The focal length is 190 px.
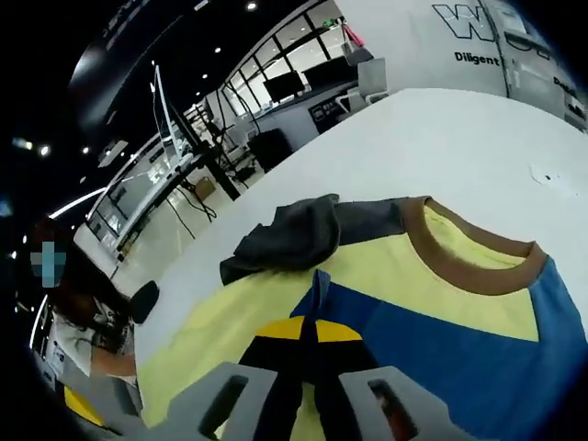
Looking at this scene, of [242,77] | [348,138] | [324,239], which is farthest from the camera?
[242,77]

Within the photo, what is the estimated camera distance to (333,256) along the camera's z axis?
0.558 feet

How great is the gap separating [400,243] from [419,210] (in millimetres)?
38

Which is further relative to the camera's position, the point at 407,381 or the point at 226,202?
the point at 226,202

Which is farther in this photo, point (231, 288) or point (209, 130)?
point (209, 130)

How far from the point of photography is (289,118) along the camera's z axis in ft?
5.990

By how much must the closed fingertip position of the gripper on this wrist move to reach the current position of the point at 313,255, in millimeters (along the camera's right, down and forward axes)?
(-5, -37, 15)

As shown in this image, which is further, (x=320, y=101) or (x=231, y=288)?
(x=320, y=101)

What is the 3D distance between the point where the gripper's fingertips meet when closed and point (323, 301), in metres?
0.009

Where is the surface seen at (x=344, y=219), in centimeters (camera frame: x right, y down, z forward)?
(3.7, -1.1, 18.3)

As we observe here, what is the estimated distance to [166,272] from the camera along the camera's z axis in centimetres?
31.0

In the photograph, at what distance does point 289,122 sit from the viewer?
1874 mm

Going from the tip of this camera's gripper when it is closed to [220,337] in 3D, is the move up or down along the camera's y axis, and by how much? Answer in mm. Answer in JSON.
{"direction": "down", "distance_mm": 48}

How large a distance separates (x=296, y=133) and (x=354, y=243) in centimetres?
208.4

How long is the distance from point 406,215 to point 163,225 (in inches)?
176.68

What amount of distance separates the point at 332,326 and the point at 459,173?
219 millimetres

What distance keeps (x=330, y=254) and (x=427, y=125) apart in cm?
33.7

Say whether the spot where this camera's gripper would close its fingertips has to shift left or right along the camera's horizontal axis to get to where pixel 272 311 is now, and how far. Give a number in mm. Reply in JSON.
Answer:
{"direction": "left", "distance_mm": 40}

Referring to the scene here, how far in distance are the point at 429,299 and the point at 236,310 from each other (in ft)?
0.549

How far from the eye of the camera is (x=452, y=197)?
15.3 cm

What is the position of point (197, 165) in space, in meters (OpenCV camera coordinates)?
(-0.278, -0.167, 0.427)

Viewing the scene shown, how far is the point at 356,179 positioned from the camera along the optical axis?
0.800 feet

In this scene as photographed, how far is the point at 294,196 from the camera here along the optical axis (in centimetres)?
28.1

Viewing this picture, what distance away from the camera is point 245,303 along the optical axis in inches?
6.77

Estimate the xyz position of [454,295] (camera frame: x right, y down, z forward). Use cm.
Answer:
(9.9, 4.3, 9.6)

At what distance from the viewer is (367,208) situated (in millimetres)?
184

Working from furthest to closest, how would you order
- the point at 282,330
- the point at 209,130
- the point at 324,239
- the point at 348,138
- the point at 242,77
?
the point at 242,77 > the point at 209,130 > the point at 348,138 > the point at 324,239 > the point at 282,330
